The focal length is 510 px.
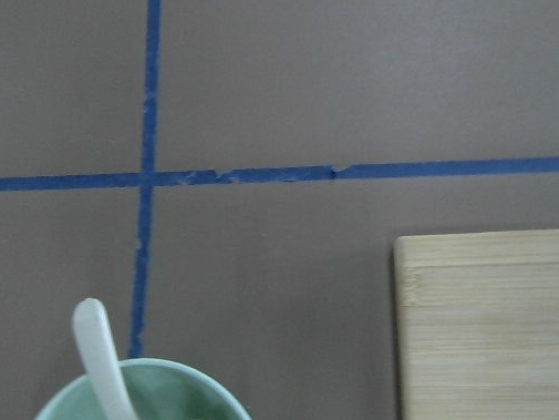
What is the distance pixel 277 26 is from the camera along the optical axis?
1.205 ft

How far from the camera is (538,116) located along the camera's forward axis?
0.338 metres

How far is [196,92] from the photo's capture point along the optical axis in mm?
363

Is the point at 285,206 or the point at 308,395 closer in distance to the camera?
the point at 308,395

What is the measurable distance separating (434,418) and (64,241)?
0.853ft

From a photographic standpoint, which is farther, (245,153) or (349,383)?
(245,153)

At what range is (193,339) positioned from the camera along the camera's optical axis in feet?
1.082

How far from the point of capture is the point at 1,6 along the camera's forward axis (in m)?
0.391

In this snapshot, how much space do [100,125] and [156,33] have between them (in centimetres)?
8.0

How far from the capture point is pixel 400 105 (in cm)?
34.7

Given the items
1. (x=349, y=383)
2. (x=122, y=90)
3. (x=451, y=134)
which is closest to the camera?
(x=349, y=383)

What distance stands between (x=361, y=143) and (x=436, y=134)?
0.050 metres

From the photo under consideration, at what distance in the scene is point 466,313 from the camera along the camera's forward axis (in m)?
0.302

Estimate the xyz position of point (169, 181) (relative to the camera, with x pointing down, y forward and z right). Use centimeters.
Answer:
(-2.0, 35.1, -7.5)

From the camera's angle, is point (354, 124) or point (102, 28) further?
point (102, 28)

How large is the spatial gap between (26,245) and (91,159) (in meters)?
0.074

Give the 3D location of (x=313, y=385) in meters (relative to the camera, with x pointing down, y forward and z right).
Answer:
(0.108, 0.318, 0.021)

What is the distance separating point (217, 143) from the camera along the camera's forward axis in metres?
0.354

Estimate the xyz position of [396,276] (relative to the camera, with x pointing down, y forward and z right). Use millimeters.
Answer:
(41, 315, 72)

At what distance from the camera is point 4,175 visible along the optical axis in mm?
363

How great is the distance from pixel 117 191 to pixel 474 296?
24.1 centimetres

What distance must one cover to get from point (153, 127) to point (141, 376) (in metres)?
0.168

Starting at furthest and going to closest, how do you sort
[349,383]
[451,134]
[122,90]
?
[122,90]
[451,134]
[349,383]
